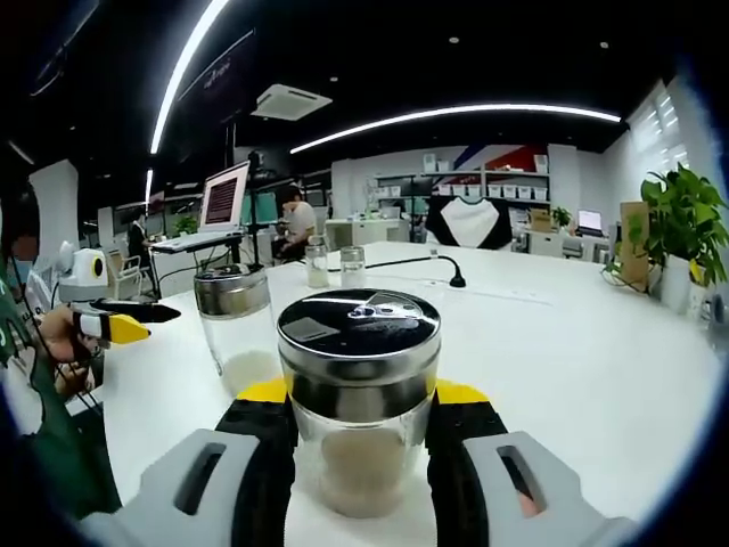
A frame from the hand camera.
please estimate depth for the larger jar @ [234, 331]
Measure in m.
Roughly 0.13 m.
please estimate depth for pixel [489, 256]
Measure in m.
Roughly 0.78 m.
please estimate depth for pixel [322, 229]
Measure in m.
Roughly 2.64 m.
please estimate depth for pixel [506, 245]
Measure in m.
Roughly 1.05 m.
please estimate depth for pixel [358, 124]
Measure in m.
Roughly 3.67 m.
